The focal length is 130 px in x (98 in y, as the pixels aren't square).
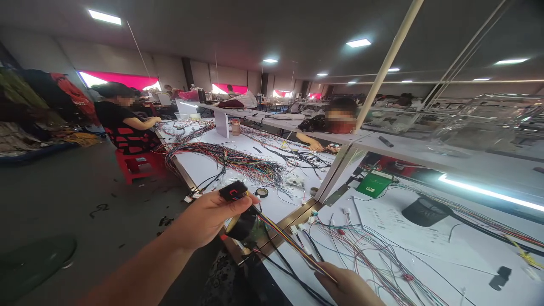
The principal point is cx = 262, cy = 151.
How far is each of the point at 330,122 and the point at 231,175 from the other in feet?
1.64

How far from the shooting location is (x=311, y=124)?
460 mm

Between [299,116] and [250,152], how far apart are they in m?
0.46

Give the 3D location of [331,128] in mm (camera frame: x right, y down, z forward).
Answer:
(236, -105, 463)

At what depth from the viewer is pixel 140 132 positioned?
1389 mm

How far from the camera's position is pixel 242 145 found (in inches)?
43.32

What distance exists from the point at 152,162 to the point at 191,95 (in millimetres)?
1139

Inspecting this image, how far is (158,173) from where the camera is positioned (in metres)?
1.71

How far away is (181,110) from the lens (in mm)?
1937

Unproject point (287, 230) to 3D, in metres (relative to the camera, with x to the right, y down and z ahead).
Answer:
(0.079, 0.338, 0.433)

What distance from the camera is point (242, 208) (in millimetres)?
179

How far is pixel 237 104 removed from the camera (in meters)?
1.05

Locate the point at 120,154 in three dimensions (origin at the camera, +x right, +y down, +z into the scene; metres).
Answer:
(-1.519, 0.033, 1.437)

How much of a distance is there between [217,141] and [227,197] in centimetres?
105.8

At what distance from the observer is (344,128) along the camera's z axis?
0.46 metres

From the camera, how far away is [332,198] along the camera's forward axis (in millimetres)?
590
